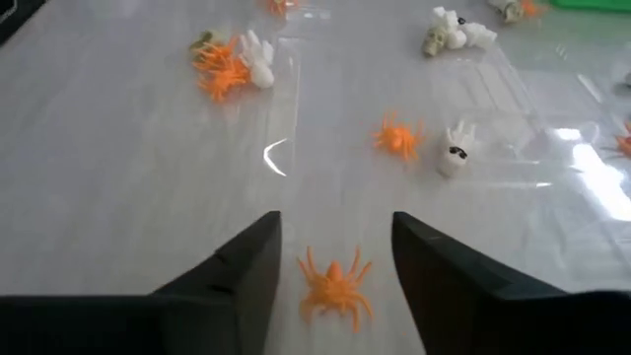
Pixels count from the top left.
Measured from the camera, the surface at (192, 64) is 20.1 cm away.
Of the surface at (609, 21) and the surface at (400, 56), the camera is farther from the surface at (609, 21).
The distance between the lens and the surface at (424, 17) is 26.7 cm.
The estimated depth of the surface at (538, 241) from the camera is 14.5 cm.
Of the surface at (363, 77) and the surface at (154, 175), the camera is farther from the surface at (363, 77).
